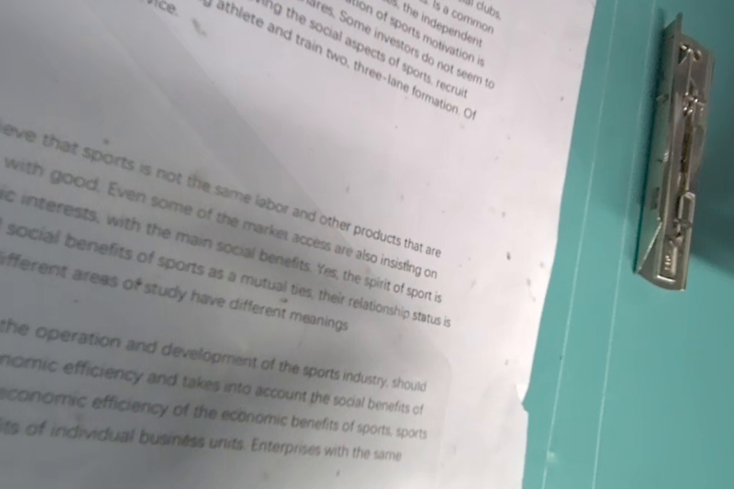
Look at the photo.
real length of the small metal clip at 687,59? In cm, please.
The longest visible dimension of the small metal clip at 687,59 is 9.3 centimetres.
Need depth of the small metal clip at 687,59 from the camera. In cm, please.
The distance between the lens and the small metal clip at 687,59 is 18.4 centimetres.
